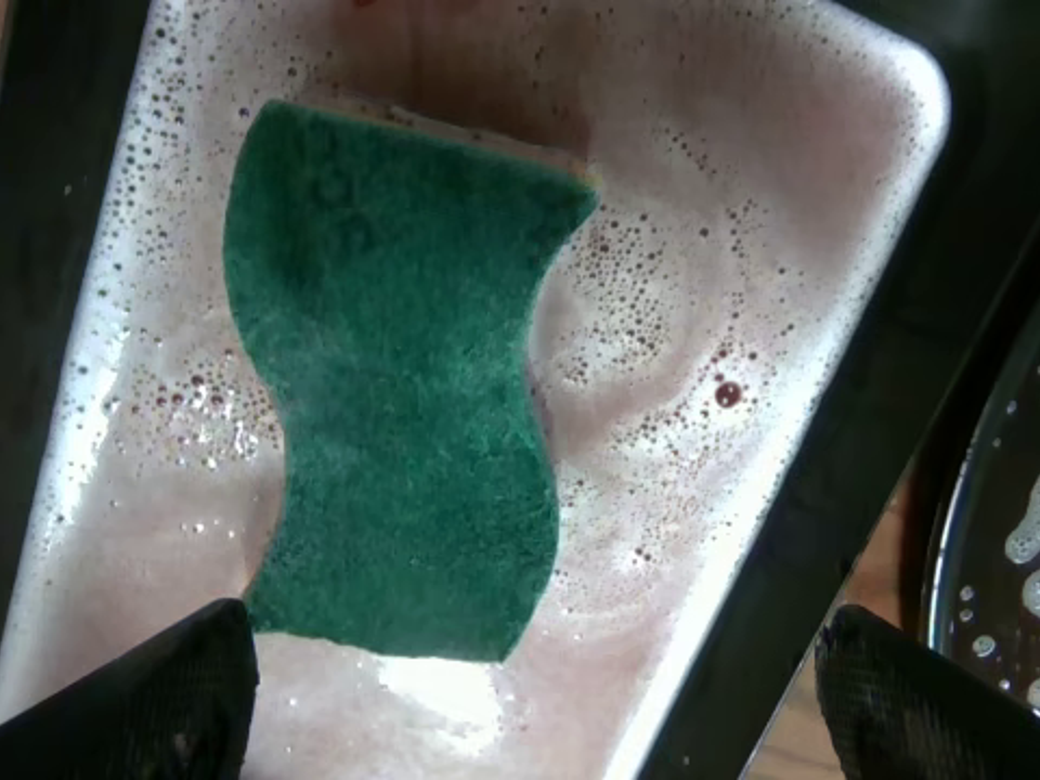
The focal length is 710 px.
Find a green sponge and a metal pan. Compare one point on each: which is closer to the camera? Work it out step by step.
Green sponge: pixel (399, 228), depth ≈ 13.6 cm
Metal pan: pixel (765, 118), depth ≈ 16.9 cm
Comparison: 13.6 < 16.9
Closer: green sponge
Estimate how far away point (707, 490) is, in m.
0.20
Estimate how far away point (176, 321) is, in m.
0.16
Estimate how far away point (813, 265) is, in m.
0.18
